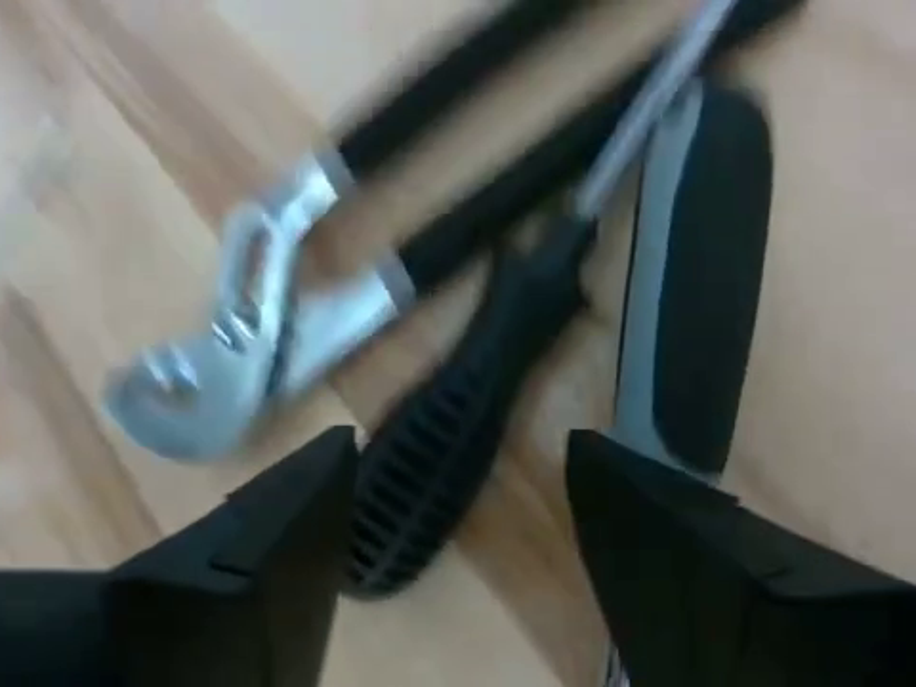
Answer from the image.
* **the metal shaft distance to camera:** 12.8cm
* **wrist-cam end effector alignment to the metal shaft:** Right by 4.6cm, then up by 6.7cm
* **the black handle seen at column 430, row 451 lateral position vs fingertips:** Left by 0.6cm
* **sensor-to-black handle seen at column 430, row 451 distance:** 13.2cm
